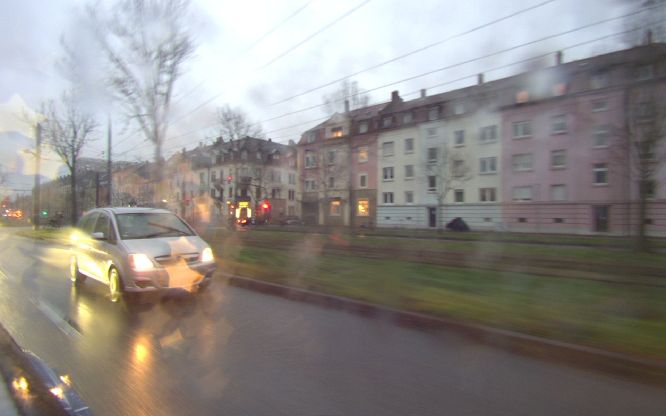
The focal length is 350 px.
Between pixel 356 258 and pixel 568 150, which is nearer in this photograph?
pixel 356 258

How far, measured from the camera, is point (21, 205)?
47414 millimetres

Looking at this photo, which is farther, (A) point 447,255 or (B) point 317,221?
(B) point 317,221

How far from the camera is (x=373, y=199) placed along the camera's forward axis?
44719 millimetres

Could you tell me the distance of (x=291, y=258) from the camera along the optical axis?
32.4 feet

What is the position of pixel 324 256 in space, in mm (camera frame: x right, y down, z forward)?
(-110, 1471, 10491)

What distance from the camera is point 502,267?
8.42m

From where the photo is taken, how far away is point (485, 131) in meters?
39.2

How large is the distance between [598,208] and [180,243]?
113 feet

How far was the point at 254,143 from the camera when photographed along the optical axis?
96.3 ft

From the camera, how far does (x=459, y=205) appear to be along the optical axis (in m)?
37.2

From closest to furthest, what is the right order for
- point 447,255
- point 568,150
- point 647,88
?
point 647,88, point 447,255, point 568,150

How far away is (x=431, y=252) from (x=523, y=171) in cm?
2639

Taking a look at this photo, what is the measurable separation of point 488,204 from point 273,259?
3123cm

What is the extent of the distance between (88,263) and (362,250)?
8399 mm

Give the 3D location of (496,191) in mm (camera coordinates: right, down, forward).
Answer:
(16988, -1494, 34812)

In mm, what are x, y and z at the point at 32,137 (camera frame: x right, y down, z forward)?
(-18334, -4207, 21442)

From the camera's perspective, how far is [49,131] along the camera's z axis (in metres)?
19.0

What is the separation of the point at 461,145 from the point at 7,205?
56152 millimetres

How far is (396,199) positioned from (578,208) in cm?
1817

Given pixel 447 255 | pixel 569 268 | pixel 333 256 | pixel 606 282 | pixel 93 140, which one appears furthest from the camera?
pixel 93 140

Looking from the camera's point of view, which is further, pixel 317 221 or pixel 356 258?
pixel 317 221

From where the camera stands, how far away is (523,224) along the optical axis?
33.1 m
